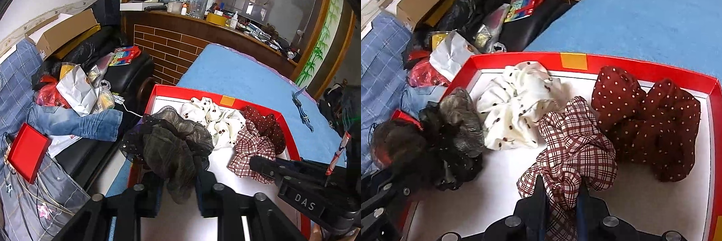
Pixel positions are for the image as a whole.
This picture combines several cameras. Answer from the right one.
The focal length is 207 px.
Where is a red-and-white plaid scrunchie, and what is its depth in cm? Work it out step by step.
Pixel: (577, 148)
Edges: (536, 159), (610, 187)
Size in pixels = √((610 − 536)² + (187 − 159)²) = 79 px
True size ≈ 4.8 cm
Distance from the camera = focal length × true size ÷ size in pixels = 207 × 4.8 ÷ 79 = 12.6 cm
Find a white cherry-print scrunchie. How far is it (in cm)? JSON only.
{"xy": [521, 105], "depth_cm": 13.6}
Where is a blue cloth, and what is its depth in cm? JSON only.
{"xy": [678, 24], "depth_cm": 22.6}
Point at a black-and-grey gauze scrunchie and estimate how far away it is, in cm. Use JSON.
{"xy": [450, 138], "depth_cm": 14.0}
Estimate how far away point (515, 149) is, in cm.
17.3
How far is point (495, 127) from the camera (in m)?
0.146
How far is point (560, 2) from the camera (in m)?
0.783
